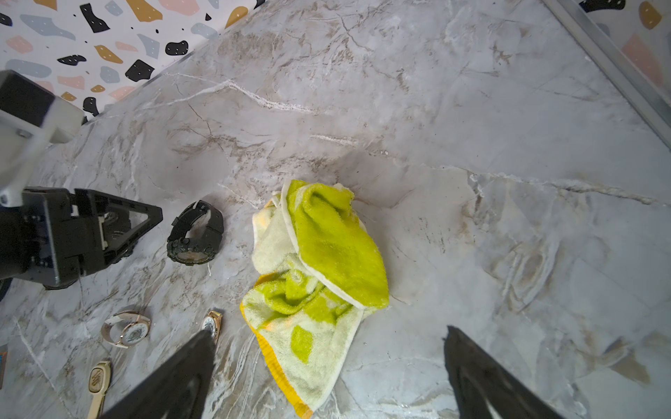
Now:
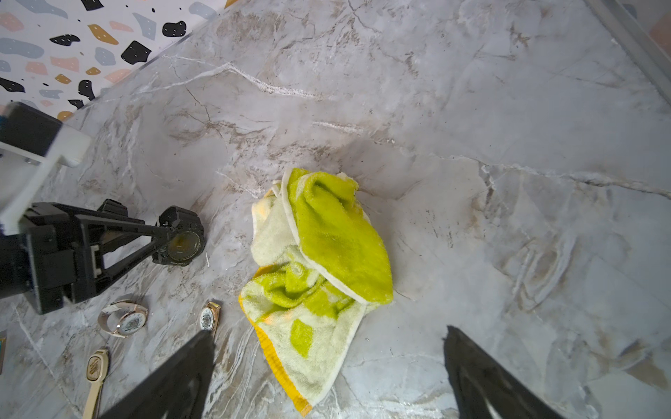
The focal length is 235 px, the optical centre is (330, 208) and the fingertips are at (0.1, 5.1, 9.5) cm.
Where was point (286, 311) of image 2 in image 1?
[286, 317]
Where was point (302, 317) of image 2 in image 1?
[302, 324]
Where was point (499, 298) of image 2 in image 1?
[490, 300]
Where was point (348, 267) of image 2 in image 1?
[346, 274]
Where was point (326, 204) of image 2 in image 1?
[323, 213]
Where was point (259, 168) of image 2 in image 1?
[259, 179]
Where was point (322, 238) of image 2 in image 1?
[320, 246]
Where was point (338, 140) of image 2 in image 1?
[334, 152]
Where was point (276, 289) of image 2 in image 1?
[276, 296]
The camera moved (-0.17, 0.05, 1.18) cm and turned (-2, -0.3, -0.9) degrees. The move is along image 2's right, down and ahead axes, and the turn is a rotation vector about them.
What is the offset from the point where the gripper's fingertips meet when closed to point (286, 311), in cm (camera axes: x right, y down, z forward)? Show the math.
Match in image 1: (286, 317)
Lens distortion: small
Without the rotation = (286, 317) rotated by (2, 0.3, 0.9) degrees = (286, 306)
Disparity in y = 306 - 311 = -5 px, too small to triangulate
Estimated depth ≈ 24.0 cm
Right of the camera ≈ -4.5 cm
Down from the camera ≈ 9.8 cm
From the fingertips = (right, down, depth) - fingertips = (-4.5, 9.8, 24.0) - (0.1, 5.1, 9.5) = (-4.6, 4.7, 14.5) cm
Is that point where the fingertips would close? no
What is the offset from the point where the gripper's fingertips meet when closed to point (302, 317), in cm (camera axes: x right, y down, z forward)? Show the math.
Match in image 1: (302, 324)
Lens distortion: small
Without the rotation = (302, 324) rotated by (2, 0.3, 0.9) degrees = (302, 313)
Disparity in y = 313 - 317 = -4 px, too small to triangulate
Estimated depth ≈ 23.2 cm
Right of the camera ≈ -2.8 cm
Down from the camera ≈ 10.1 cm
From the fingertips = (right, down, depth) - fingertips = (-2.8, 10.1, 23.2) - (0.1, 5.1, 9.5) = (-2.9, 5.0, 13.7) cm
Is that point where the fingertips would close? no
